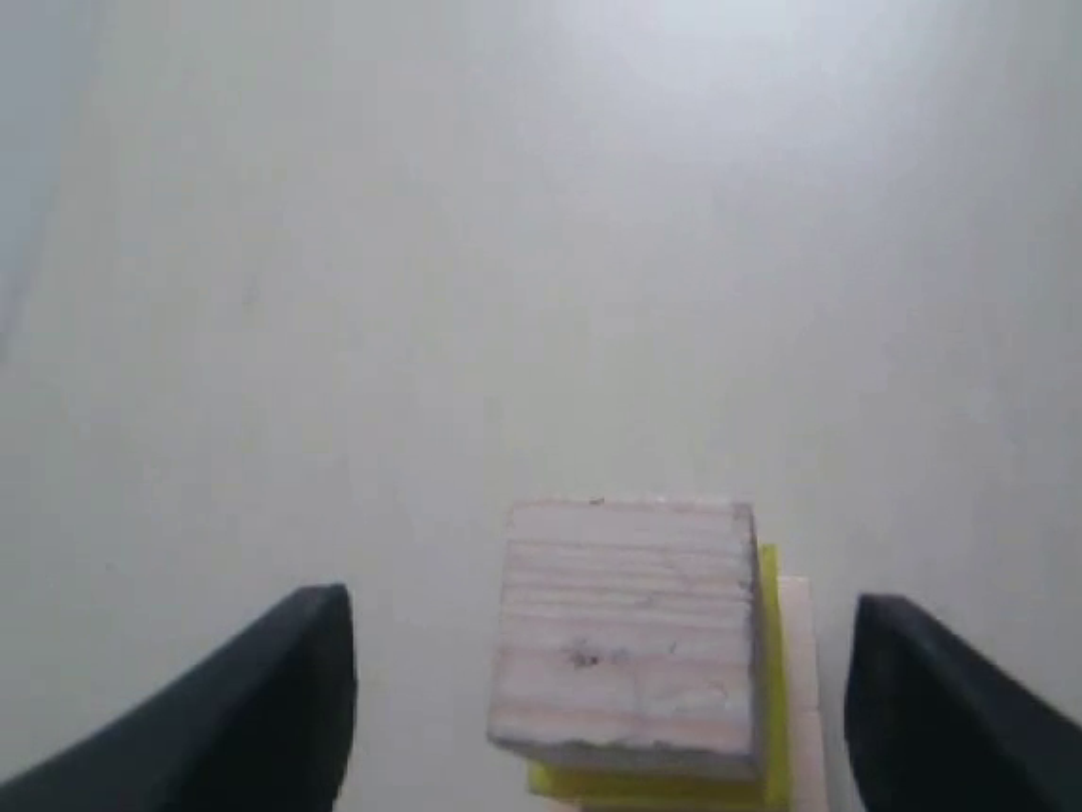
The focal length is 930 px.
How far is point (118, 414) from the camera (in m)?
0.466
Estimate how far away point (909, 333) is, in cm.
39.8
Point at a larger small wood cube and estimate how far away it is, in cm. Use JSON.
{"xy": [631, 627], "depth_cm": 17.6}
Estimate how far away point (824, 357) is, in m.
0.401
